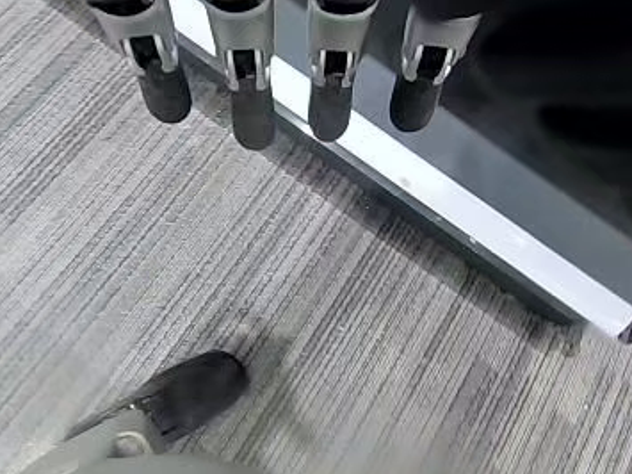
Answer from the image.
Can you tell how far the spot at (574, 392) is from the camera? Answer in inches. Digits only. 24.9
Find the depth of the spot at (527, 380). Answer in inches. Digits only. 24.6
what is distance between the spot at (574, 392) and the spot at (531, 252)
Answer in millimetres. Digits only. 213
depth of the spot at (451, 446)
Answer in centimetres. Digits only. 59.5
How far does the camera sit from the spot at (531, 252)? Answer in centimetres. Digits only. 51.3
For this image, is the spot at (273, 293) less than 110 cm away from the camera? Yep
